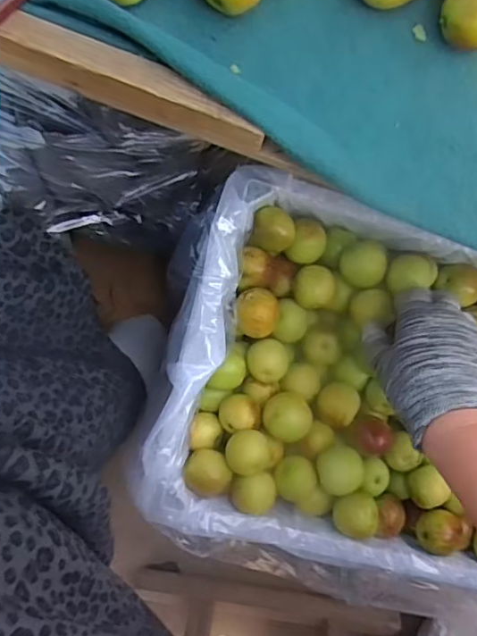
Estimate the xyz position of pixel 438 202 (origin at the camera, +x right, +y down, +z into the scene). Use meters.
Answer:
(0.114, -0.066, 0.308)

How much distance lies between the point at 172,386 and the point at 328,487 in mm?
154

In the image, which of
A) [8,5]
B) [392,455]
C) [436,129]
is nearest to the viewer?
[8,5]

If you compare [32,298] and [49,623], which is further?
[32,298]

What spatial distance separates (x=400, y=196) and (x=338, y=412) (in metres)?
0.21

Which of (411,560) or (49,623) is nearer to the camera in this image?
(49,623)

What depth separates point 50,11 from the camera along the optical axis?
0.919 ft

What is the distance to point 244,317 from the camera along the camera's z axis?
17.00 inches

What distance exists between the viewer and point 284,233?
1.450 ft

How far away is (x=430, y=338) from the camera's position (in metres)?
0.36

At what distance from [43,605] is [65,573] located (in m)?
0.02

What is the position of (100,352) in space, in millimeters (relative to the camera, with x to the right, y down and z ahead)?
(-116, 29, 466)

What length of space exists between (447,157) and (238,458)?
26.2 cm

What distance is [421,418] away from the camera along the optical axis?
34.8 cm

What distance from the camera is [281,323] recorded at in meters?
0.46

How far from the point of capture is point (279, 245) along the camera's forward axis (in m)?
0.45

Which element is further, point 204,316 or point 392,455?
point 392,455

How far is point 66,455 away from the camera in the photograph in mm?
313

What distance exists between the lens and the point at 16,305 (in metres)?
0.38

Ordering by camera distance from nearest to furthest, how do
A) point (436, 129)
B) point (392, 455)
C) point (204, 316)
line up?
point (436, 129) → point (204, 316) → point (392, 455)

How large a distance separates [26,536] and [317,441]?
26.4cm

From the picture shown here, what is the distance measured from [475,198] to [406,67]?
0.08m

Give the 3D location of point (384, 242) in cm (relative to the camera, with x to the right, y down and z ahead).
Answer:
(12.8, -6.6, 47.3)
